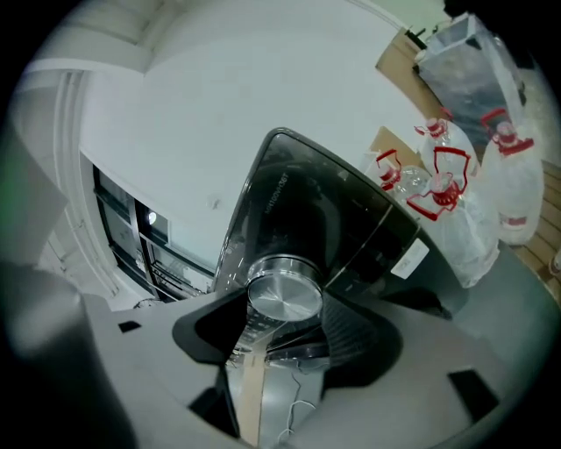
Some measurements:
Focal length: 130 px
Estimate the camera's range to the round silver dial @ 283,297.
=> 8.8 cm
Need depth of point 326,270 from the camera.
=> 9.8 cm
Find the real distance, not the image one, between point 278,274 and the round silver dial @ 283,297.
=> 2.1 cm
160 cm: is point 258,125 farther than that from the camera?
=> No
